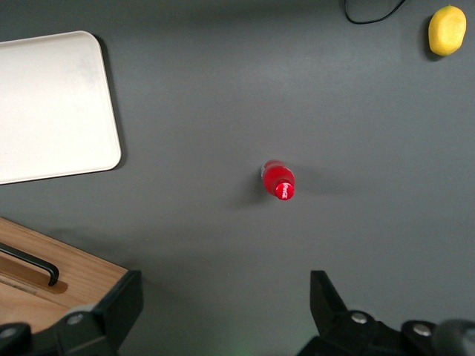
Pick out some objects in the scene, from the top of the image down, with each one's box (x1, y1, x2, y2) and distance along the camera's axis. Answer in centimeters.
yellow lemon: [428, 5, 466, 56], 50.2 cm
white tray: [0, 31, 121, 184], 57.4 cm
red bottle: [261, 160, 295, 200], 46.1 cm

